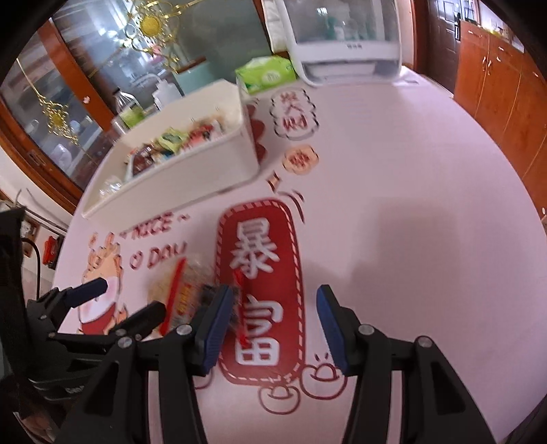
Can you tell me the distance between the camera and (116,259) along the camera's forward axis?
289mm

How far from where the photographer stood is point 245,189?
276mm

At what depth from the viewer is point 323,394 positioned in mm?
143

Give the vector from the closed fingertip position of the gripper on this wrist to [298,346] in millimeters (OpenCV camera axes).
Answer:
(22, 65, 42)

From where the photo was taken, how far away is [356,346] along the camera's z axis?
70 millimetres

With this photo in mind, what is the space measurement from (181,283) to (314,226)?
0.153 metres

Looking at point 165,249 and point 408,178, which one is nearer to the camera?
point 408,178

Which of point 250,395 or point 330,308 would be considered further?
point 250,395

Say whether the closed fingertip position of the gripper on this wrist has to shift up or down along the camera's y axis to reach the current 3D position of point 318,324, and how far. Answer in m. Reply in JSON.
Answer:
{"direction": "down", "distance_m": 0.046}

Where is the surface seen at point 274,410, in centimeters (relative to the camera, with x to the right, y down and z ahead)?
(0.1, 16.4, 14.5)

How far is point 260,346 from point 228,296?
0.102 m

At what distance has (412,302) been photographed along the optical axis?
160 mm

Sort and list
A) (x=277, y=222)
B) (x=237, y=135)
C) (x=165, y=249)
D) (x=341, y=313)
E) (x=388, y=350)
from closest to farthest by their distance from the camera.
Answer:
(x=388, y=350) → (x=341, y=313) → (x=237, y=135) → (x=277, y=222) → (x=165, y=249)

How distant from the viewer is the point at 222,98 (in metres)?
0.357

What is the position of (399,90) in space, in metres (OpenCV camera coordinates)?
(0.281, -0.325, 0.322)

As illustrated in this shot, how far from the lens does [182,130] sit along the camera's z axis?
1.308 ft

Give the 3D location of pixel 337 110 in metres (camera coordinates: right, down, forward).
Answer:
(0.116, -0.226, 0.319)

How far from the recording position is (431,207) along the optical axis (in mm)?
196

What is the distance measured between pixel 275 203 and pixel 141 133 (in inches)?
15.23

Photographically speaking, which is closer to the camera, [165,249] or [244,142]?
[244,142]

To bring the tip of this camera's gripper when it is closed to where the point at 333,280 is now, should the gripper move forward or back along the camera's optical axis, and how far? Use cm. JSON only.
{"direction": "forward", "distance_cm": 6.3}

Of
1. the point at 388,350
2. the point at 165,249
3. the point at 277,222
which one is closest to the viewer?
the point at 388,350

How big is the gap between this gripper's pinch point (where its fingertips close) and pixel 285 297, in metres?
0.072

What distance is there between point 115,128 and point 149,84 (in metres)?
0.191

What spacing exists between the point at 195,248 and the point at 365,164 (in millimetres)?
248

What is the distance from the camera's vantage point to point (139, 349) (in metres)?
0.064

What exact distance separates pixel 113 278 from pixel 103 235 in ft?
0.440
